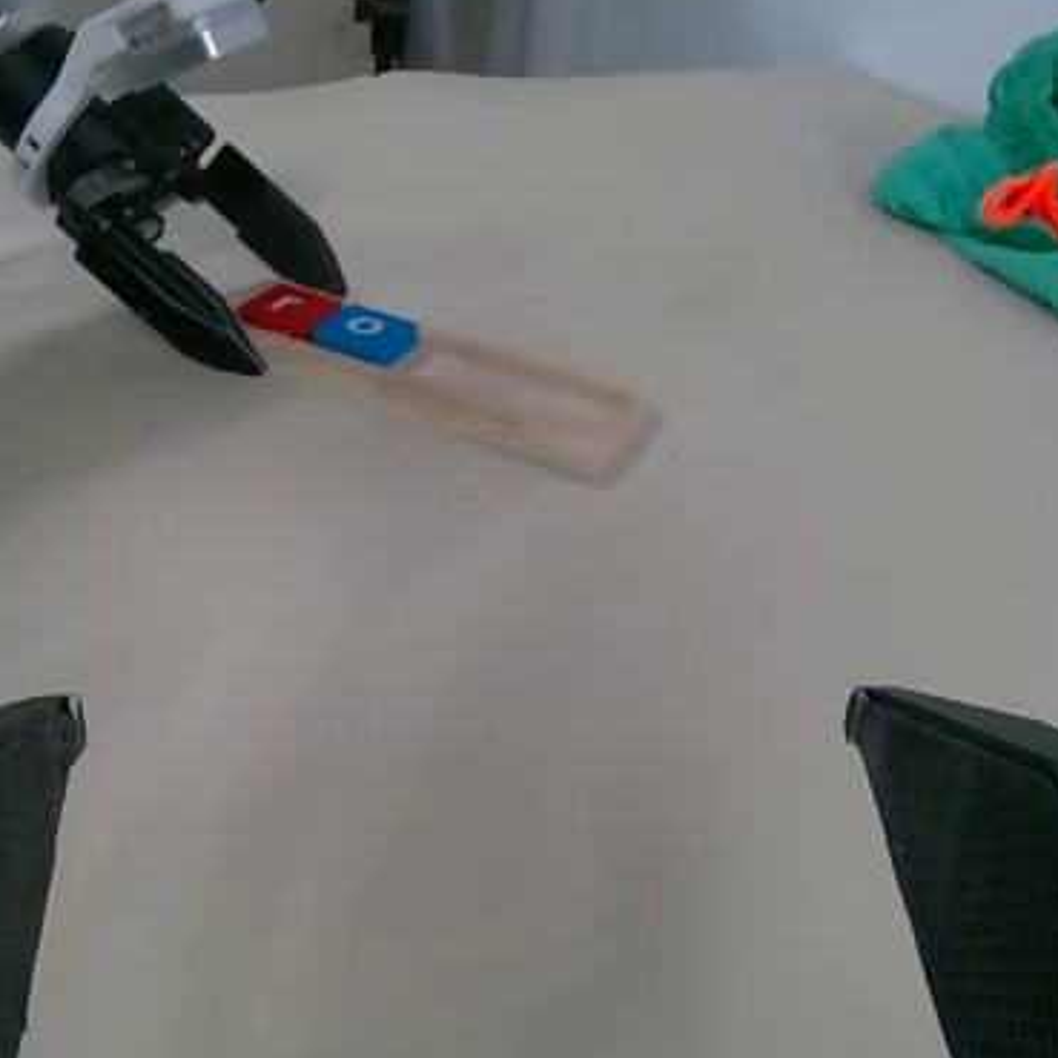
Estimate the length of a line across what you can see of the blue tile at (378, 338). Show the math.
Actual span ≈ 3.8 cm
Edge pixels: (325, 322), (413, 349)
Span in pixels = √((413 − 325)² + (349 − 322)²) = 92 px
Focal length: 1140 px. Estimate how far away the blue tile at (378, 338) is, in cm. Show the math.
Distance from the camera = focal length × actual span ÷ span in pixels = 1140 × 3.8 ÷ 92 = 47.1 cm
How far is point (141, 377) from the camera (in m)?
0.42
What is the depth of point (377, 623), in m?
0.32
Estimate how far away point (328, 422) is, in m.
0.40
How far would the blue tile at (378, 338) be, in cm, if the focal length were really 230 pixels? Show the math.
Distance from the camera = focal length × actual span ÷ span in pixels = 230 × 3.8 ÷ 92 = 9.5 cm
